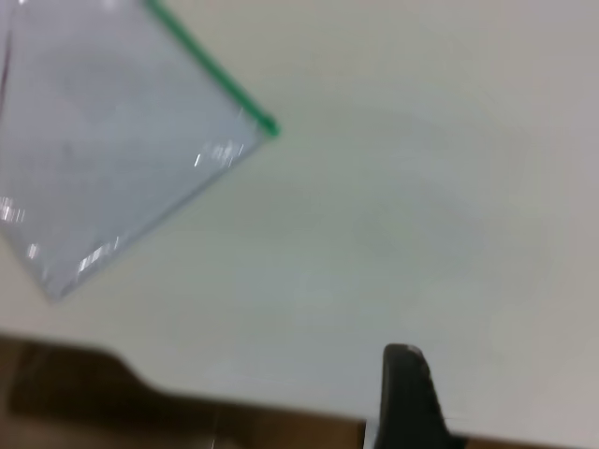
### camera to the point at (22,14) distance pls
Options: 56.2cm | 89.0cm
56.2cm

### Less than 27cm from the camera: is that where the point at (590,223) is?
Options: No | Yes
No

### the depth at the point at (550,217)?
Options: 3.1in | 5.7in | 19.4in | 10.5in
19.4in

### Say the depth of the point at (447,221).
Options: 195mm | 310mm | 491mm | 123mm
491mm

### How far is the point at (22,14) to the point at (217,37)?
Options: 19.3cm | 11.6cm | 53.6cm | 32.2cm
19.3cm

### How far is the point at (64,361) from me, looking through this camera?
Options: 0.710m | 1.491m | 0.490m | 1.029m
0.490m

